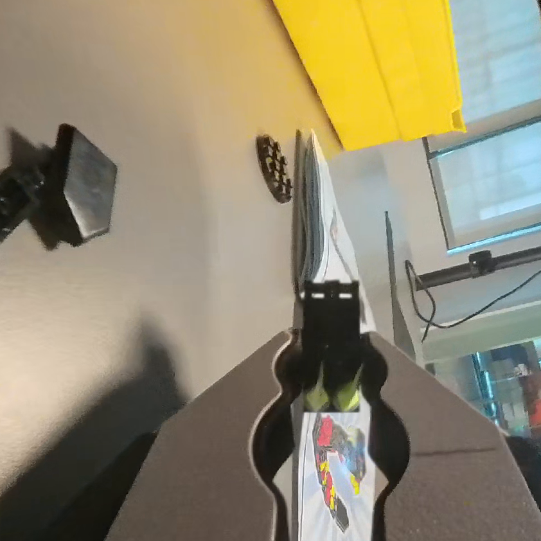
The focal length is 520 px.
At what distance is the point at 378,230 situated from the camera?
1.848 feet

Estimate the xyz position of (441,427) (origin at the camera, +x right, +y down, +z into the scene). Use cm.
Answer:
(3.2, 3.0, 9.0)

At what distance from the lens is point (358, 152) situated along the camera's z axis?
567mm

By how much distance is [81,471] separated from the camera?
0.10 meters

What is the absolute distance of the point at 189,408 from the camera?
10.1 centimetres

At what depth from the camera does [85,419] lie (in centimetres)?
10.7

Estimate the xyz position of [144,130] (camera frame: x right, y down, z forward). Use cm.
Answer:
(-3.5, -3.7, 16.9)

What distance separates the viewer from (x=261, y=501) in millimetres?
76

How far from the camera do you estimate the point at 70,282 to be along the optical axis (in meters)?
0.12

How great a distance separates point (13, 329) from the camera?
10.0 centimetres

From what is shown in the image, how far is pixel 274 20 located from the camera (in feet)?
1.19
